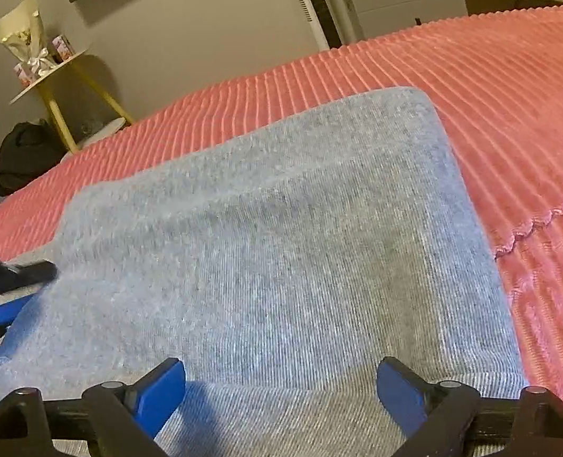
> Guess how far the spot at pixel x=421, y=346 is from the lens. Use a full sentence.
Seen from the camera, the spot at pixel x=421, y=346 lies at a depth of 12.4 centimetres.
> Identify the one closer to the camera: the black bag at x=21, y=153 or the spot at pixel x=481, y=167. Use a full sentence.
Between the spot at pixel x=481, y=167 and the black bag at x=21, y=153, the nearer to the camera turns out to be the spot at pixel x=481, y=167.
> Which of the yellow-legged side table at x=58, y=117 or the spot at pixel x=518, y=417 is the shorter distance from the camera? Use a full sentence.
In the comparison between the yellow-legged side table at x=58, y=117 and the spot at pixel x=518, y=417, the closer to the camera is the spot at pixel x=518, y=417.
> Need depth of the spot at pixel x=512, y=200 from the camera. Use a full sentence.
From where the picture was taken, the spot at pixel x=512, y=200 is about 18.7 centimetres away.
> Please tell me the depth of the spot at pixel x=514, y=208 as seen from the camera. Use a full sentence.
In this image, the depth of the spot at pixel x=514, y=208 is roughly 18.2 centimetres.
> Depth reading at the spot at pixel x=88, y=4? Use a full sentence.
From the viewpoint of this photo, the spot at pixel x=88, y=4 is 156.1 centimetres away.
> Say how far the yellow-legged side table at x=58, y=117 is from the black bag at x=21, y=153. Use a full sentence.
The straight-line distance between the yellow-legged side table at x=58, y=117 and the black bag at x=21, y=153 is 36.5 centimetres.
